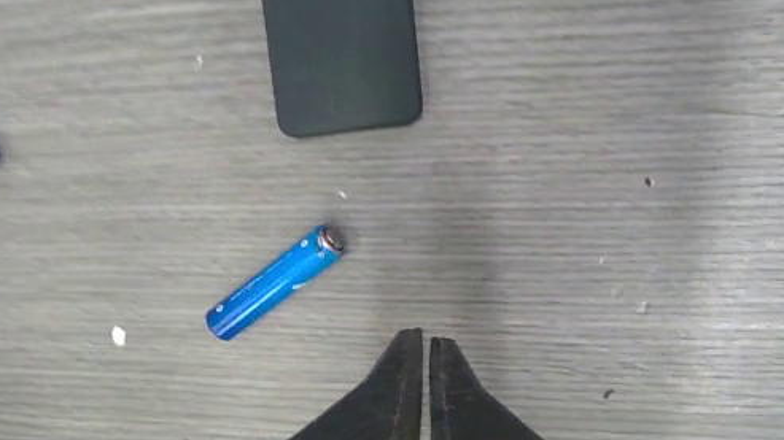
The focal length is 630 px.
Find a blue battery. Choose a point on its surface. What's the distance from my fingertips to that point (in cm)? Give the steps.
Where the fingertips would meet: at (423, 351), depth ≈ 14.9 cm
Blue battery: at (317, 251), depth ≈ 16.3 cm
Forward = object depth - fingertip depth = 16.3 - 14.9 = 1.4 cm
Right of the fingertips ≈ -2.8 cm
Down from the fingertips ≈ -2.4 cm
Total distance = sqrt(forward^2 + right^2 + down^2) = sqrt(1.4^2 + (-2.8)^2 + (-2.4)^2) = 3.9 cm
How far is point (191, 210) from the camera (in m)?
0.17
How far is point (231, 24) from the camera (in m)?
0.16
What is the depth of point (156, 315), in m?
0.18
